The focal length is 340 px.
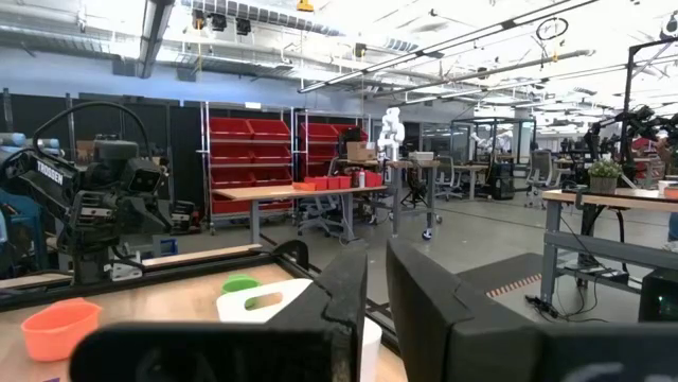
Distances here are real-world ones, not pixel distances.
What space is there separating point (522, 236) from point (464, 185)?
2.459 metres

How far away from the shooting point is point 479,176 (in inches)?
252.35

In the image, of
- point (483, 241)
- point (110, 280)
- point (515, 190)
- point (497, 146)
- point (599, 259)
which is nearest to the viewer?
point (110, 280)

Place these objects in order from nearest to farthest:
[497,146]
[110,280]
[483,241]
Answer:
1. [110,280]
2. [483,241]
3. [497,146]

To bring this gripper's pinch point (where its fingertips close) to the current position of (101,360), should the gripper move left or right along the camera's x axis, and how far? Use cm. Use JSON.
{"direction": "left", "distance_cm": 3.6}

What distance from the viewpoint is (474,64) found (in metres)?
5.421

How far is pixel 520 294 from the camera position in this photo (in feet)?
8.550

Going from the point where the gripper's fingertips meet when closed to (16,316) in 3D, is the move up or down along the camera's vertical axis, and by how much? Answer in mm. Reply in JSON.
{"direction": "down", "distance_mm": 182}

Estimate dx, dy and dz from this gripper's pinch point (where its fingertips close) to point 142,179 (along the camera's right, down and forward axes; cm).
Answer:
(-33.0, -3.9, 43.9)

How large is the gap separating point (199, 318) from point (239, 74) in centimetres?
528.8

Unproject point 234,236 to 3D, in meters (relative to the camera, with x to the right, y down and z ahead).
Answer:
(-1.257, 0.513, 4.047)

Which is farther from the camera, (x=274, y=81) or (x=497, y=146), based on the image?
(x=497, y=146)

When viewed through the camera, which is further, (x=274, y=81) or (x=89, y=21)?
(x=274, y=81)

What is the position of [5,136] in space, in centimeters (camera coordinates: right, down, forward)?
(-214.9, -36.0, 218.0)

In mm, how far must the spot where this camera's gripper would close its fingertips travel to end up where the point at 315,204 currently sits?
4551

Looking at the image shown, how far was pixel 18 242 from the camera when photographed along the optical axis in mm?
2266

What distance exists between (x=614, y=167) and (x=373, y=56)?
4177 millimetres

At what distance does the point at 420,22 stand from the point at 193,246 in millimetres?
3786

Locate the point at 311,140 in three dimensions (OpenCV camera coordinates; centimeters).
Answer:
(-39.4, -70.5, 466.6)

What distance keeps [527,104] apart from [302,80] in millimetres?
3750

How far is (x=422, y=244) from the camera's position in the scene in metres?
3.862

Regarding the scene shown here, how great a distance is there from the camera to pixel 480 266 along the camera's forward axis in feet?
10.490

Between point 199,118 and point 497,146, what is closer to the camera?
point 199,118

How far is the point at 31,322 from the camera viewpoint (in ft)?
1.495

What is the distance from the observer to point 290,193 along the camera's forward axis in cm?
329.7

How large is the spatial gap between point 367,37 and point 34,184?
4.338 meters

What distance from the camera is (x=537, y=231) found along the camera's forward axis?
437.0 centimetres
